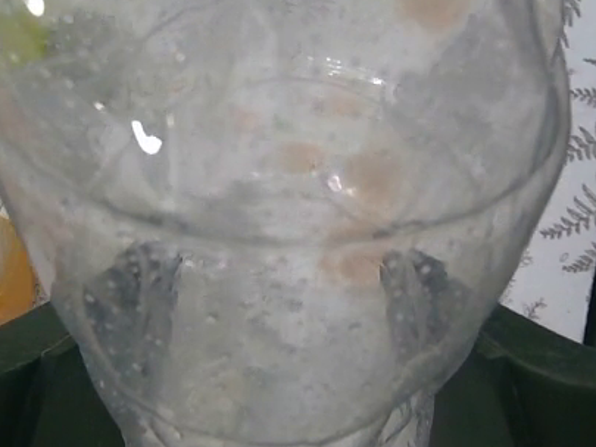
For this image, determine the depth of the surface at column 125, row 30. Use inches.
14 in
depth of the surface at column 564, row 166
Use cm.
29 cm
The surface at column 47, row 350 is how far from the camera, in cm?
8 cm
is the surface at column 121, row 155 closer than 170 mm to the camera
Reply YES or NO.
NO
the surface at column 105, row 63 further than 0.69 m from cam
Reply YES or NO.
NO
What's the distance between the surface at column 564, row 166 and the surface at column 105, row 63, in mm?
270 mm
